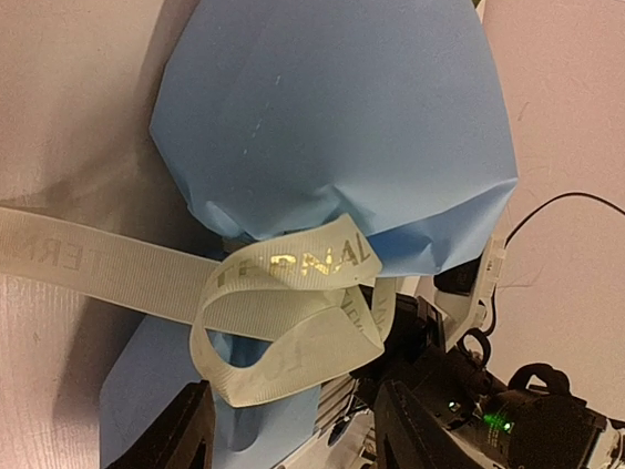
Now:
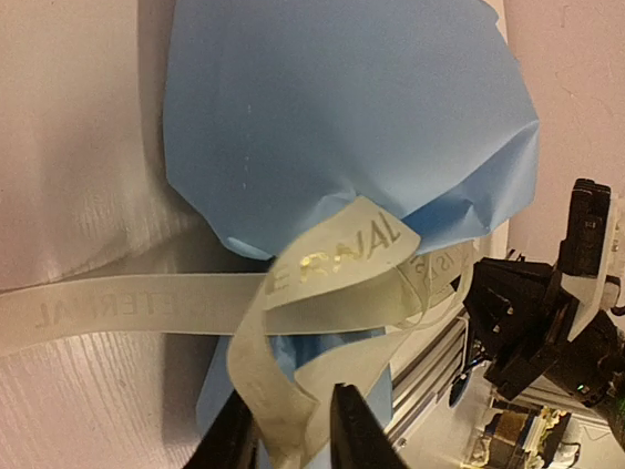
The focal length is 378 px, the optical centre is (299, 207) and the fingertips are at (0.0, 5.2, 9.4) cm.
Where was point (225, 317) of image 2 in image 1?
[173, 299]
